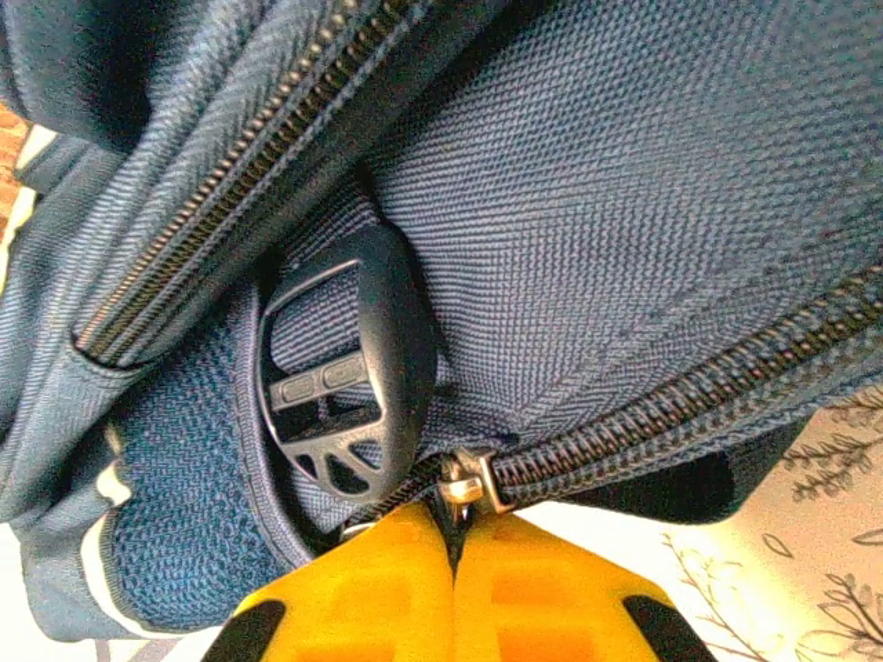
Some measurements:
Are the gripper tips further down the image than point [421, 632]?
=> Nope.
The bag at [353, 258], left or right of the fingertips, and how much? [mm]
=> Left 15 millimeters.
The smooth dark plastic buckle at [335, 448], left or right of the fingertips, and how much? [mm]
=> Left 18 millimeters.
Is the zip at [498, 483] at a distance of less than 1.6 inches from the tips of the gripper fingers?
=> Yep.
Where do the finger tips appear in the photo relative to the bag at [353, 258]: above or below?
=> Below.
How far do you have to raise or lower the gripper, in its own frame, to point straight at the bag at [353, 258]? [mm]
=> Up 47 millimeters.
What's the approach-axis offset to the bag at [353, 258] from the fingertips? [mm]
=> 10 millimeters.
